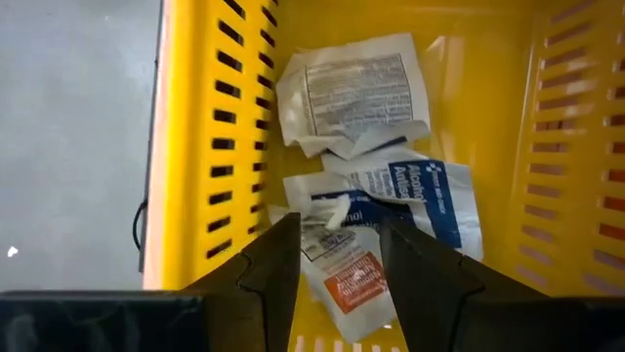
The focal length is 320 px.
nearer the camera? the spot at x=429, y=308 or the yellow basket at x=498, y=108 the spot at x=429, y=308
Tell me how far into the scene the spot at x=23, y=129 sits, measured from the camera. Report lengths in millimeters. roughly 137 mm
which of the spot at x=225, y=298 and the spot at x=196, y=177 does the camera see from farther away the spot at x=196, y=177
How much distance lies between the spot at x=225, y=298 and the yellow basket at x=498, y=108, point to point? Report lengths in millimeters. roughly 110 mm
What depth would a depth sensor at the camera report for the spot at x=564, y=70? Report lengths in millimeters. roughly 94 mm
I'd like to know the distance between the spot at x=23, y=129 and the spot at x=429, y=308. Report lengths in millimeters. roughly 175 mm
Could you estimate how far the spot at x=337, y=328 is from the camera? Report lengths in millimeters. roughly 114 mm
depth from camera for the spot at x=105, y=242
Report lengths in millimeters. roughly 137 mm
